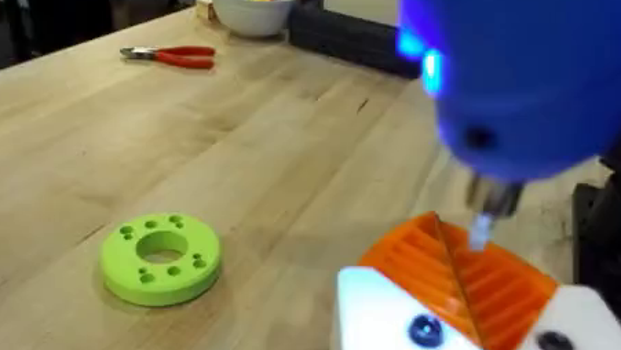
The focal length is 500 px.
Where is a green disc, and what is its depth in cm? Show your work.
Pixel: (150, 280)
Opposite edges: (101, 260), (219, 260)
Size in the image = 219 - 101 = 118 px
Actual size ≈ 8.5 cm
Distance from the camera = focal length × actual size / size in the image = 500 × 8.5 / 118 = 36.0 cm
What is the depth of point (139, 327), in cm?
34.4
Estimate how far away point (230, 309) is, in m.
0.37
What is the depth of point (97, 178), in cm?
47.7
